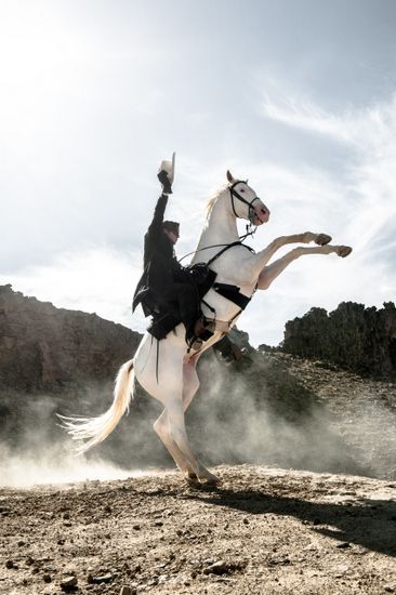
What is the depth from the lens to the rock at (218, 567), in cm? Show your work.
Opposite edges: (203, 569), (234, 569)
Physical span across the line of sight ≈ 18.0 cm
Apparent span = 234 - 203 = 31 px
Focal length ≈ 560 px
Distance from the camera = focal length × physical span / apparent span = 560 × 18.0 / 31 = 325.2 cm
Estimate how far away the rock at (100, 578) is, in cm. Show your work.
Opposite edges: (88, 582), (112, 578)
Physical span across the line of sight ≈ 13.9 cm
Apparent span = √((112 - 88)² + (582 - 578)²) = 24 px
Distance from the camera = focal length × physical span / apparent span = 560 × 13.9 / 24 = 324.3 cm
